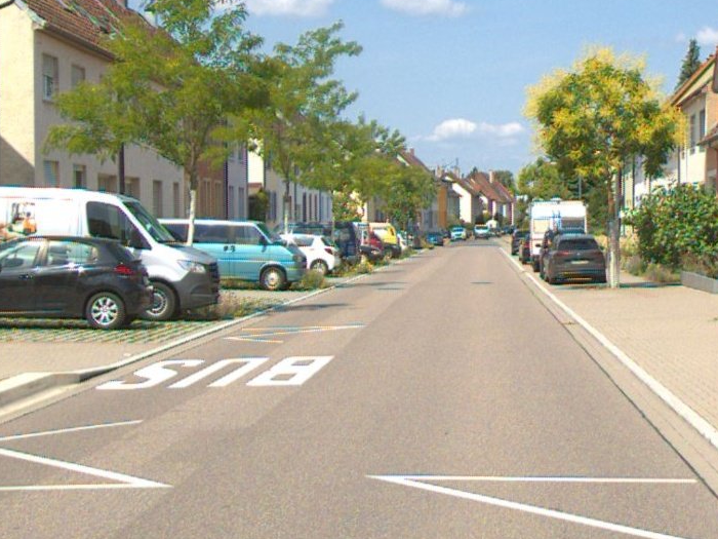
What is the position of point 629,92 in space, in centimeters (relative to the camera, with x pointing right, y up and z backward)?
(721, 451, -4380)

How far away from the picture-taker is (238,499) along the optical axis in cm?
987

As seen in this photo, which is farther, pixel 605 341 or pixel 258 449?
pixel 605 341

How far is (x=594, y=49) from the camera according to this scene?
146 ft

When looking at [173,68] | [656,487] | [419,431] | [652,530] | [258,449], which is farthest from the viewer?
[173,68]

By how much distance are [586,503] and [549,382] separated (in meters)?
7.84

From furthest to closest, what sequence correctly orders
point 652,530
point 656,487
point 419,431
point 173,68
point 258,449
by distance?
point 173,68 → point 419,431 → point 258,449 → point 656,487 → point 652,530

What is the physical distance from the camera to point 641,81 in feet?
142

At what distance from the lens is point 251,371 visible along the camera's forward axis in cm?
1955

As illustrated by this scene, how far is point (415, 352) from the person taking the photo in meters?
21.8

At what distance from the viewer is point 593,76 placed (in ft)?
145

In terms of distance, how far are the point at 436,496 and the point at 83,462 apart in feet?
10.2

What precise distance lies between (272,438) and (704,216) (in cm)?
4303

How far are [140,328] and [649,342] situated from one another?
9340 millimetres

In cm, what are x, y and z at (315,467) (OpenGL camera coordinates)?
(-28, -125, -1113)

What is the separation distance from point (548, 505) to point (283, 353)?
1267 centimetres

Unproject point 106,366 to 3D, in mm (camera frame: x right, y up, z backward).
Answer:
(-3106, -1132, -20891)

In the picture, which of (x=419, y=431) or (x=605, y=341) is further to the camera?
(x=605, y=341)

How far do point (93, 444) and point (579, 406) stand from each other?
4545 millimetres

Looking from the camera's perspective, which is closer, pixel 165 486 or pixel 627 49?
pixel 165 486

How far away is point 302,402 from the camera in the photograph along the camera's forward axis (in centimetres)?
1547

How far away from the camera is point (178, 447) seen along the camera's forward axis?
41.0ft

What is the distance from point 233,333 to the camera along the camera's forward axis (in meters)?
27.4
